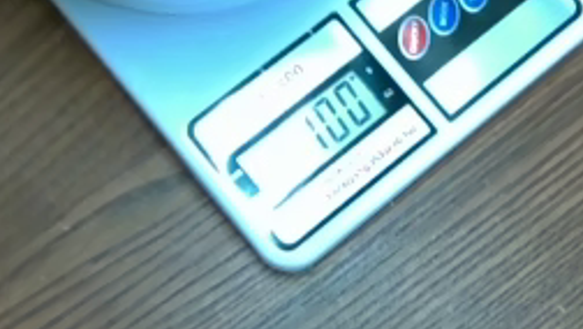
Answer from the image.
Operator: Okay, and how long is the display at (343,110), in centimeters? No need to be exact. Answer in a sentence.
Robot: The physical length of the display at (343,110) comes to roughly 5 cm.
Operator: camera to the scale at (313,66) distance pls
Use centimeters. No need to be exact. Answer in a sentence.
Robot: From the viewpoint of this photo, the scale at (313,66) is 26 cm away.
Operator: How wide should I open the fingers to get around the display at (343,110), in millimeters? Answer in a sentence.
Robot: The span of the display at (343,110) from edge to edge is 21 mm.
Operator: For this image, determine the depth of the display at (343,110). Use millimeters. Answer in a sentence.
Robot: From the lens, the display at (343,110) is about 260 mm away.
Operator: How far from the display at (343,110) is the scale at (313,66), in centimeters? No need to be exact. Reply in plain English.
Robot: Straight-line distance, the scale at (313,66) to the display at (343,110): 2 cm.
